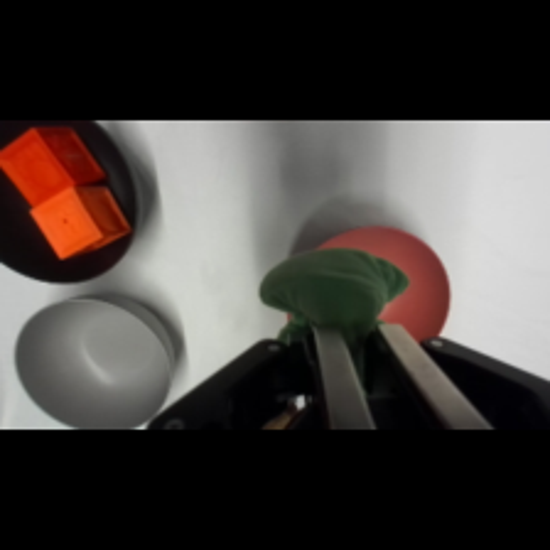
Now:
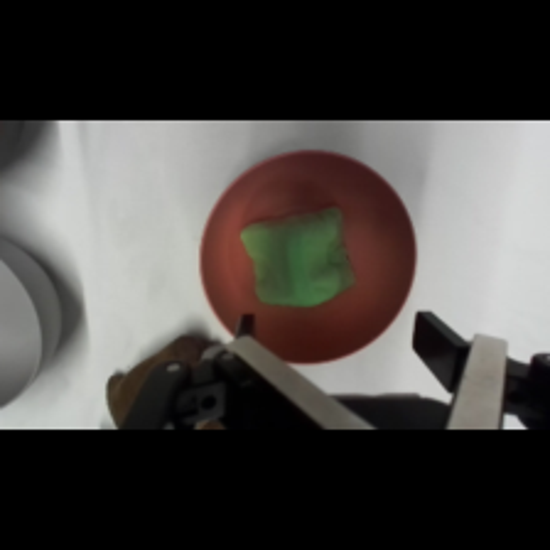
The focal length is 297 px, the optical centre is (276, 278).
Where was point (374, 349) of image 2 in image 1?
hidden
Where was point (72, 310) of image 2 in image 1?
[176, 343]
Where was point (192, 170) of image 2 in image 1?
[263, 233]
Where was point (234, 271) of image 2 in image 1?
hidden
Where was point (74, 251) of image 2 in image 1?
[176, 300]
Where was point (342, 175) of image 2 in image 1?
[383, 234]
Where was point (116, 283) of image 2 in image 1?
[208, 321]
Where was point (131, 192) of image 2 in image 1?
[217, 253]
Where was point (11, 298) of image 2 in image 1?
[130, 338]
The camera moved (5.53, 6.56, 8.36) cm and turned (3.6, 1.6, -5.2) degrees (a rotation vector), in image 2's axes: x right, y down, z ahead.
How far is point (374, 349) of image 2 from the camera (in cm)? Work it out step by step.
Match in image 1: hidden, so can't triangulate
Depth by eye ≈ 31.5 cm
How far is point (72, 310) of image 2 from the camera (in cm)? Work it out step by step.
Match in image 1: (176, 343)
Lens distortion: small
Corrected for the turn = (176, 343) rotated by (-3.6, -1.6, 5.2) degrees = (159, 354)
Disparity in x = 159 - 72 = 87 px
Pixels from centre = 159 - 276 = -117 px
Depth = (focal length * move right - pixels from centre * move ahead) / disparity = (297 * 5.53 - (-117) * 8.36) / 87 = (1642.41 - (-978.12)) / 87 = 2620.53 / 87 = 30.1 cm
